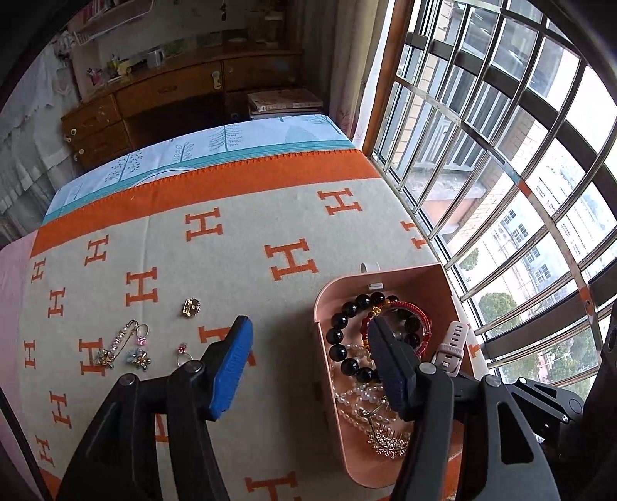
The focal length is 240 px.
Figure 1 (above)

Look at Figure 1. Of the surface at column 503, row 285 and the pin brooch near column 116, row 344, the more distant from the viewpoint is the surface at column 503, row 285.
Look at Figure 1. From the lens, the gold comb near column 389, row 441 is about 15 centimetres away.
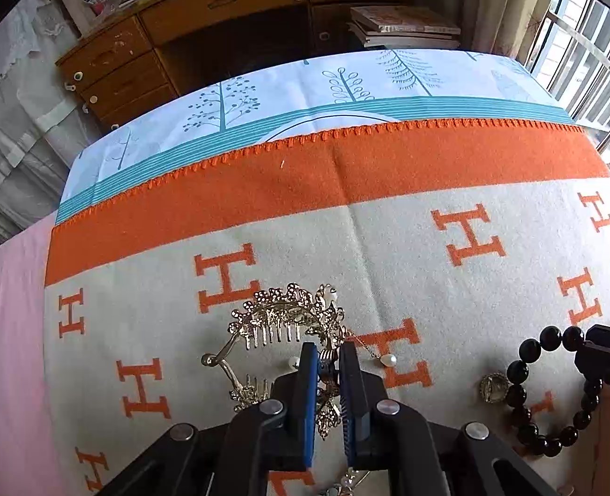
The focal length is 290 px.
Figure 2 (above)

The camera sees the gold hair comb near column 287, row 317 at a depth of 14 centimetres.
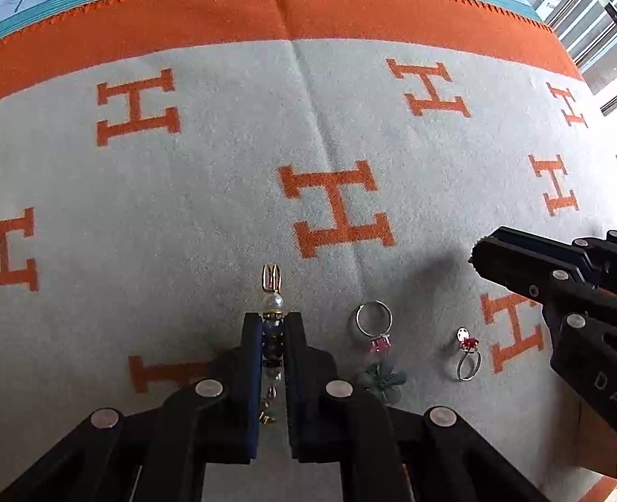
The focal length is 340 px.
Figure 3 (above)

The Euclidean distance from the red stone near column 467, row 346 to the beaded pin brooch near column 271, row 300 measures 10 centimetres.
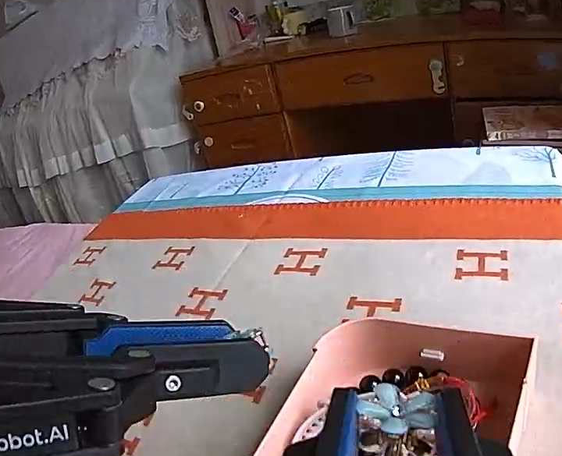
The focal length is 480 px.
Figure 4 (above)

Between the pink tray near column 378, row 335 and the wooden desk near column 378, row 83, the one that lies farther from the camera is the wooden desk.
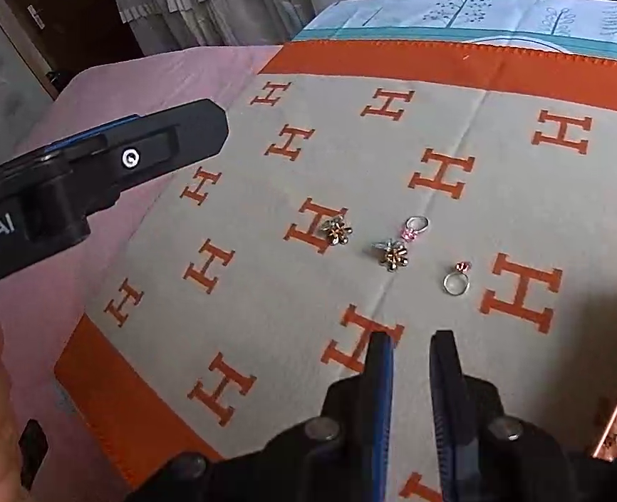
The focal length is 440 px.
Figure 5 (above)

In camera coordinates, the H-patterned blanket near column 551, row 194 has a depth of 27 centimetres.
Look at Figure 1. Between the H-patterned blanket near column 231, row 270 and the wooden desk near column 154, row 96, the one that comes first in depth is the H-patterned blanket.
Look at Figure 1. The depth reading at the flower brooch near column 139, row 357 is 18 centimetres.
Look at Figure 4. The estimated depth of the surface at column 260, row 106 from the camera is 143 centimetres.
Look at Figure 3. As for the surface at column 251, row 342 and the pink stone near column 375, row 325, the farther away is the pink stone near column 375, row 325.
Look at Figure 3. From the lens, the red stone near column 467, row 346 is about 15 centimetres away.
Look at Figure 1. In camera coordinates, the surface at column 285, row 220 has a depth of 28 centimetres.
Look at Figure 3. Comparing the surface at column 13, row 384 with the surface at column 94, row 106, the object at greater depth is the surface at column 94, row 106.
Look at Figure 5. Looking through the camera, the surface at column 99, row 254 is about 75 centimetres away.
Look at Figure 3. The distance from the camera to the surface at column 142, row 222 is 14 centimetres.
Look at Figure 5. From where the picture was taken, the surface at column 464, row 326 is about 25 centimetres away.
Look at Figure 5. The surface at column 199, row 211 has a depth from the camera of 44 centimetres.
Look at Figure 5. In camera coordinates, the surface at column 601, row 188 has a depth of 26 centimetres.
